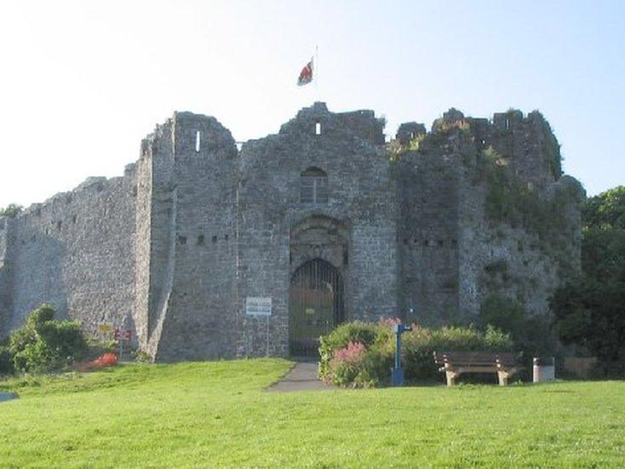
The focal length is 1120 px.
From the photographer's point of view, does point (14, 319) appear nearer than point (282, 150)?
No

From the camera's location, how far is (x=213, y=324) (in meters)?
35.3

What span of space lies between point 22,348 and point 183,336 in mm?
5921

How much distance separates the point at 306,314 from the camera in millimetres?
34266

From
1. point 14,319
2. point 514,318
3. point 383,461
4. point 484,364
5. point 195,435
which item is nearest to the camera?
point 383,461

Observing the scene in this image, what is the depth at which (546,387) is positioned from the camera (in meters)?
20.4

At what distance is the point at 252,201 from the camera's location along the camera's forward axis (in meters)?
34.0

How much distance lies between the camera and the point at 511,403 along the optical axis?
17505mm

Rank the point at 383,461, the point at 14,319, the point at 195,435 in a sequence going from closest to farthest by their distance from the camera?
1. the point at 383,461
2. the point at 195,435
3. the point at 14,319

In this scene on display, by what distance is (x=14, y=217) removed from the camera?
5617cm

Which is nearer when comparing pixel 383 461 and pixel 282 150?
pixel 383 461

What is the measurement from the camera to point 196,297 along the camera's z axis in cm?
3573

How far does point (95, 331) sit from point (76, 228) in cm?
647

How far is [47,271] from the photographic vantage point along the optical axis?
50.2 metres

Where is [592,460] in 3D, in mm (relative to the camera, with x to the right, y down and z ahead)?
(3061, 2469, 12122)

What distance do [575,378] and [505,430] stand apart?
46.6 ft

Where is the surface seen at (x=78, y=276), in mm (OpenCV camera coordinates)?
(-9750, 1741, 46761)

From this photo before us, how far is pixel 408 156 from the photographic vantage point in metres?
36.2

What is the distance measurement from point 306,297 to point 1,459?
2018 cm

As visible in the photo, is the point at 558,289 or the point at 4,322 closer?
the point at 558,289

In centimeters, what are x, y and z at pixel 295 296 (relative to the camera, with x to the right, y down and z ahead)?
(-51, 192, 3440)

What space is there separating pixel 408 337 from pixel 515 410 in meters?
9.05

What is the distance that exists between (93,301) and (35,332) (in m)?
7.01
